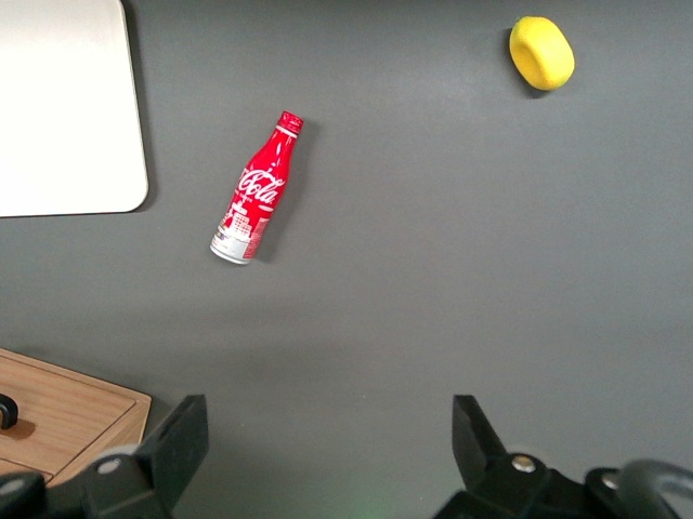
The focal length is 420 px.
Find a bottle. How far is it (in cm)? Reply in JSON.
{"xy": [263, 181], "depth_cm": 49.0}
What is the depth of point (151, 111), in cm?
51.5
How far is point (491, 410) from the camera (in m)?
0.57
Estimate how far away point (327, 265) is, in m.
0.55
